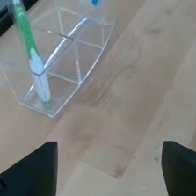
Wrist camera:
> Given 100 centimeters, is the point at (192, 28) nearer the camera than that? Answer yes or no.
yes
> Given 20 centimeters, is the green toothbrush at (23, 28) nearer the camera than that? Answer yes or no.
no
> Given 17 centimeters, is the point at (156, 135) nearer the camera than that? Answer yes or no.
no
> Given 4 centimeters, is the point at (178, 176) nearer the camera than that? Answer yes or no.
no
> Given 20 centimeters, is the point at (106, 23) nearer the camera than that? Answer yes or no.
no
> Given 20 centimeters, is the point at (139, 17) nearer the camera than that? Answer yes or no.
no
